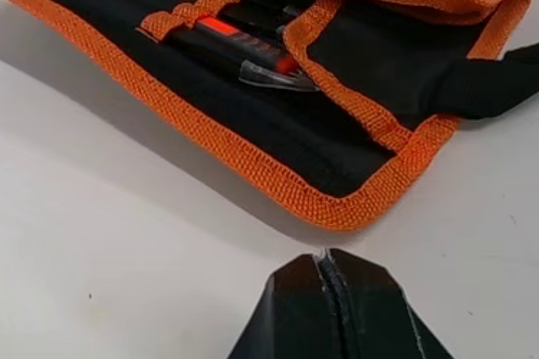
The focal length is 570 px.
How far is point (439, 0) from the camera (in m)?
0.193
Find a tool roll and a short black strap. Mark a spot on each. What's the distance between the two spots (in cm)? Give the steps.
Tool roll: pixel (319, 36), depth ≈ 19.9 cm
Short black strap: pixel (479, 89), depth ≈ 18.5 cm
Difference across the image ≈ 5.5 cm
Depth difference = 19.9 - 18.5 = 1.4 cm
Straight-line distance = sqrt(difference across the image^2 + depth difference^2) = sqrt(5.5^2 + 1.4^2) = 5.7 cm
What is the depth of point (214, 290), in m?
0.150
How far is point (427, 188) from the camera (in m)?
0.172
